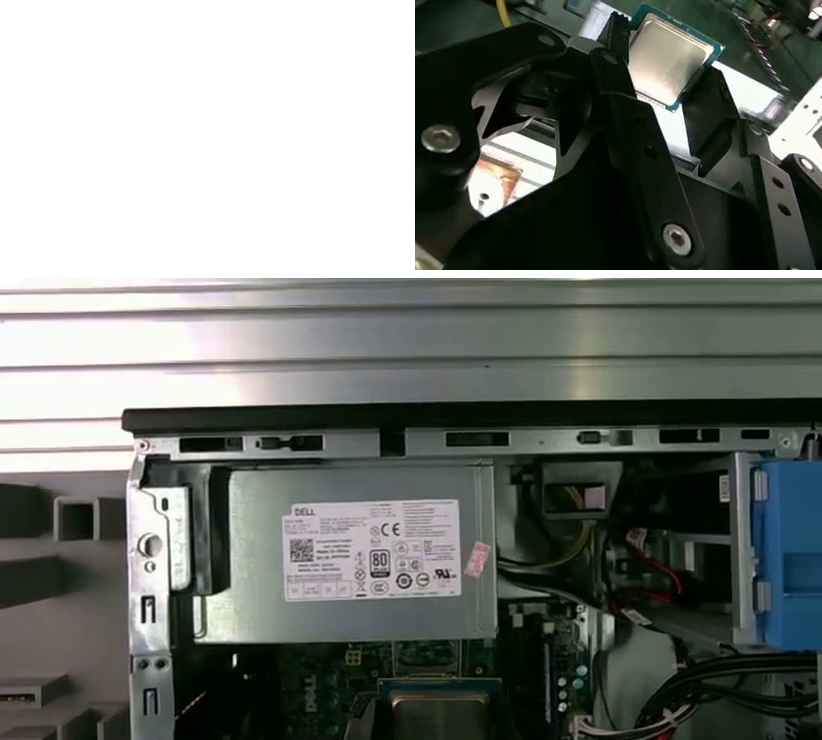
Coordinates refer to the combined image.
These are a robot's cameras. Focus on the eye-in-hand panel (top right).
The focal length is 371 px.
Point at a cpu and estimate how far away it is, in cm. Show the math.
Location: (668, 54)
Opposite edges: (645, 94), (684, 23)
Size in the image = √((684 − 645)² + (94 − 23)²) = 81 px
Physical size ≈ 3.5 cm
Distance = focal length × physical size ÷ size in the image = 371 × 3.5 ÷ 81 = 16.0 cm
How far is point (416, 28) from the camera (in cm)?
27.4
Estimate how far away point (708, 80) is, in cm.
15.0
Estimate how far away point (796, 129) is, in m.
0.24
